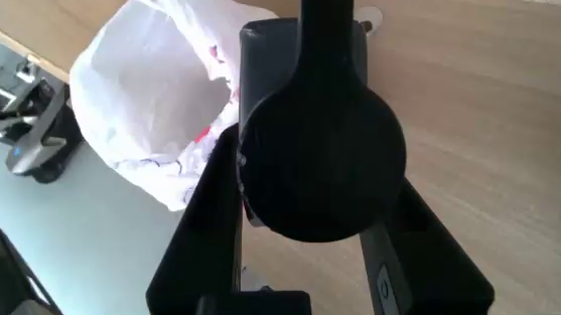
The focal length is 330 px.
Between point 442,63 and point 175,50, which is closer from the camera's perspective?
point 442,63

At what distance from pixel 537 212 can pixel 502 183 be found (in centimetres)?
4.1

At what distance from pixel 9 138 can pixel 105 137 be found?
184.9 cm

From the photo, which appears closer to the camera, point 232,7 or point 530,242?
point 530,242

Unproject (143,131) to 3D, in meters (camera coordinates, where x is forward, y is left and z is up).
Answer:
(0.533, 0.225, 0.043)

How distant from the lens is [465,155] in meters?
0.40

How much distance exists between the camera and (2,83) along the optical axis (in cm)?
230.3

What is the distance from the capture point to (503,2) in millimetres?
447

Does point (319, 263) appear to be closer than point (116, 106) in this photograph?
Yes

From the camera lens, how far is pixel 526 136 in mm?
378

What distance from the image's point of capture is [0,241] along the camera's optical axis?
0.51 meters

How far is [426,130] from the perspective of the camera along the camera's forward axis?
42.4 centimetres

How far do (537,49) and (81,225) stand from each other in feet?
6.16

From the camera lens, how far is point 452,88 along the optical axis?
1.420 feet

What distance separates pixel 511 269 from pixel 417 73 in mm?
260

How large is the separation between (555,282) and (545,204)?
0.07 m

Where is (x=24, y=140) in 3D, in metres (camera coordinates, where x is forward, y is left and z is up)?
(1.672, 1.352, 0.090)

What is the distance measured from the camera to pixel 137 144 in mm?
510

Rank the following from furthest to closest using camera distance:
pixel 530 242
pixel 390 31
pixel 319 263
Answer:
pixel 390 31, pixel 319 263, pixel 530 242

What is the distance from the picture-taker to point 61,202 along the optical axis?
1.76 metres

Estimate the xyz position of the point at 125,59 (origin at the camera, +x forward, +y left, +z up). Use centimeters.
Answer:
(52.2, 25.2, 15.9)

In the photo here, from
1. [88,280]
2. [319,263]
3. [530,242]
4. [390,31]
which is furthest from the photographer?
[88,280]

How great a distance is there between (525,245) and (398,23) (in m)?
0.34
